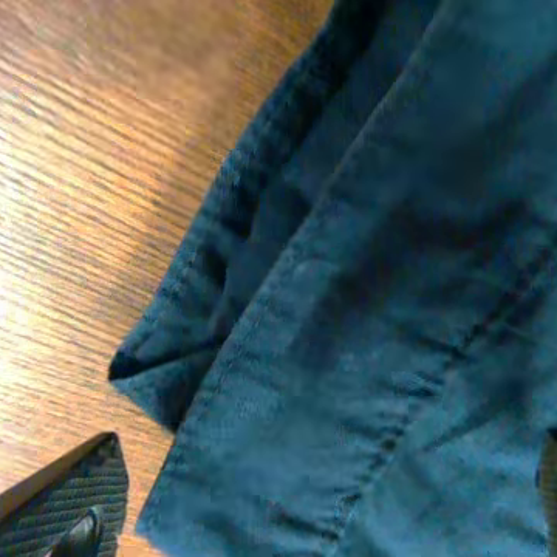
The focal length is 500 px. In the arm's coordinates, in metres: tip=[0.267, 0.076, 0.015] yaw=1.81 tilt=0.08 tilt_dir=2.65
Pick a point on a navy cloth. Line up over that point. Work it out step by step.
Navy cloth: at (505, 252)
Where the gripper would land: (330, 447)
Gap right in the image ≈ 0.030 m
Gap up in the image ≈ 0.038 m
Image right, in the arm's axes = (cos(yaw), sin(yaw)) = (cos(1.81), sin(1.81)) = (-0.237, 0.972)
Image up, in the arm's axes = (-sin(yaw), cos(yaw)) = (-0.972, -0.237)
Move = gap right * image right + gap up * image up = 0.030 * (-0.237, 0.972) + 0.038 * (-0.972, -0.237) = (-0.044, 0.020) m
Target = tip + move = (0.267, 0.076) + (-0.044, 0.020) = (0.223, 0.096) m
Distance to move = sqrt((-0.044)^2 + 0.020^2) = 0.048 m
Lined up to begin with (within 0.02 m)? 0.048 >= 0.02, so no
